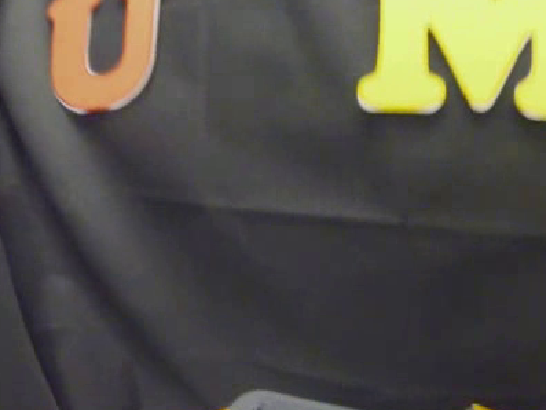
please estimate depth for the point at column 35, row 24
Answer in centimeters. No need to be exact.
83 centimeters
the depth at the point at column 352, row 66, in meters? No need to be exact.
0.59 meters
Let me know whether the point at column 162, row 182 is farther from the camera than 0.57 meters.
yep
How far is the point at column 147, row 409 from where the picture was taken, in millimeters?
977 millimeters
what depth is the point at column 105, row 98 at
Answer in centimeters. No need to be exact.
78 centimeters
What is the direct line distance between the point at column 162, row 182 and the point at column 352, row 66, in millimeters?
391 millimeters
